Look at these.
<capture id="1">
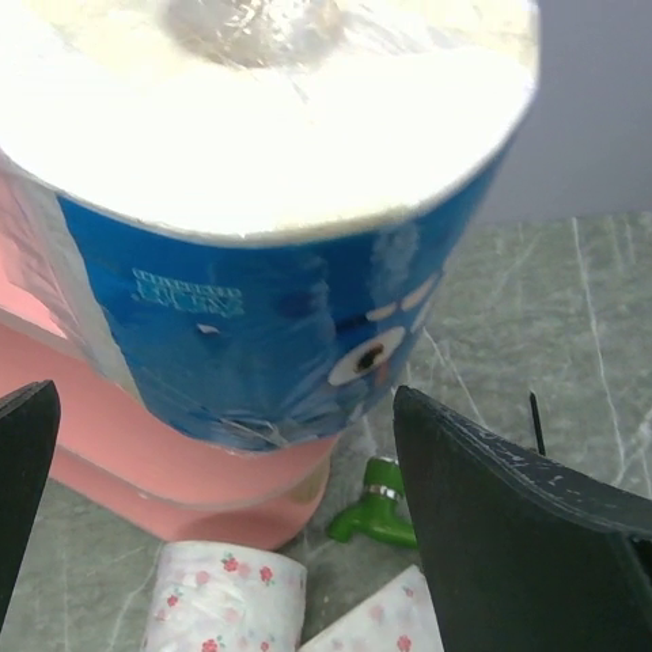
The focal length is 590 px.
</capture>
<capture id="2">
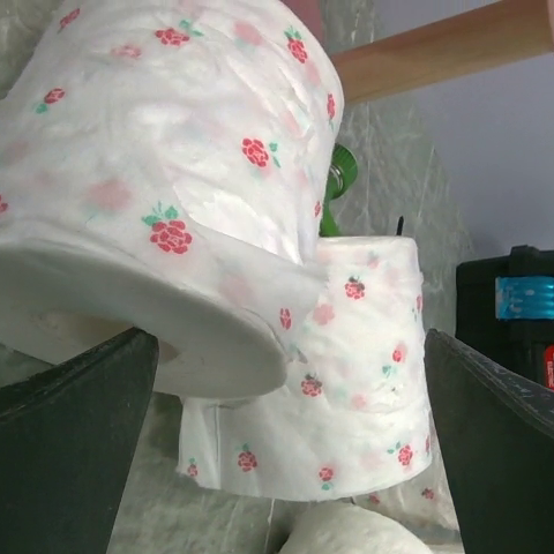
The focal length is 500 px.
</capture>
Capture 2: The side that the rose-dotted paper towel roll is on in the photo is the left.
